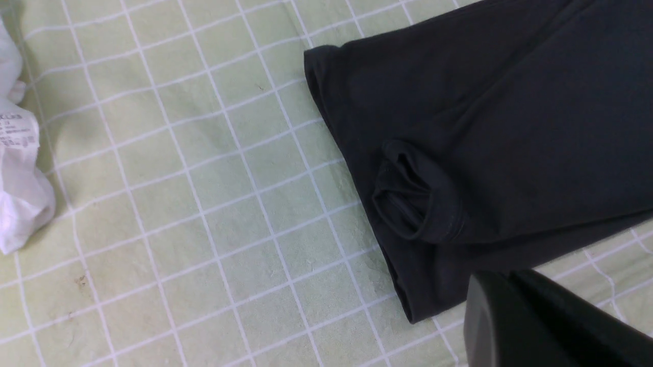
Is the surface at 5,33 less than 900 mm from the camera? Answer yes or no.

yes

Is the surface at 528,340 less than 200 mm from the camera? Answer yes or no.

yes

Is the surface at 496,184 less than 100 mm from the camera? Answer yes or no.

no

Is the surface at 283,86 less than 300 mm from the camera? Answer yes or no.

no

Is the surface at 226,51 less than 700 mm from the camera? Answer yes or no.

yes

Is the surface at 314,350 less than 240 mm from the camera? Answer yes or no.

no

